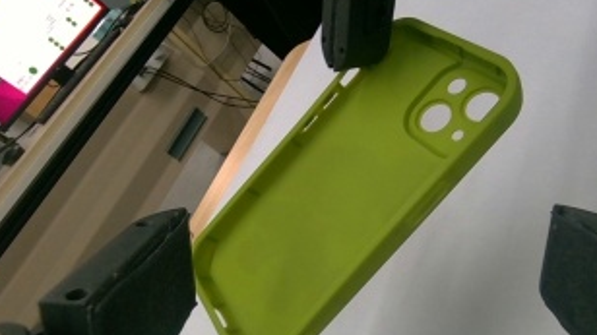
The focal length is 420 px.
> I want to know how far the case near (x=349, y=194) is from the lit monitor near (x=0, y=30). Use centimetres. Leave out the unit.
182.9
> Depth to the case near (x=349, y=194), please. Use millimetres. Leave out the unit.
179
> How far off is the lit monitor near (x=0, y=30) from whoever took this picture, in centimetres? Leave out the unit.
146.7
